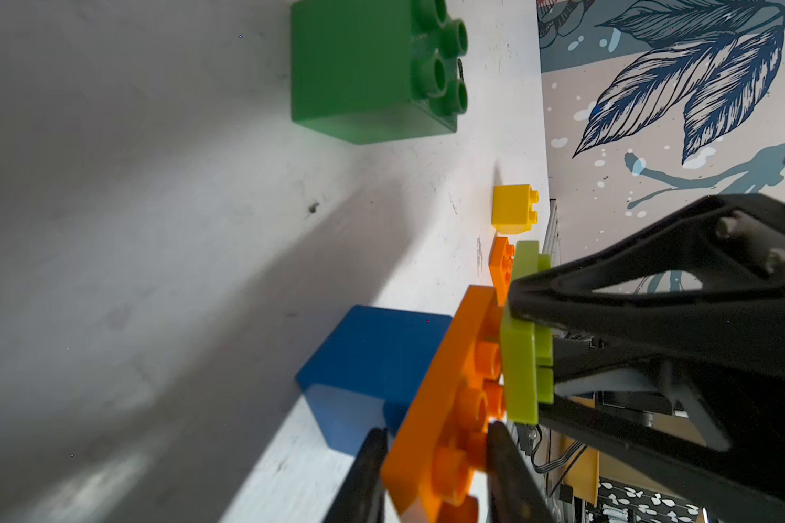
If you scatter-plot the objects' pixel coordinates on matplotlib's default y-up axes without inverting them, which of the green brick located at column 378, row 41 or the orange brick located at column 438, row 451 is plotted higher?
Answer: The orange brick.
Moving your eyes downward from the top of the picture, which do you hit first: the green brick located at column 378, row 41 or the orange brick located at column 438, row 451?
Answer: The green brick.
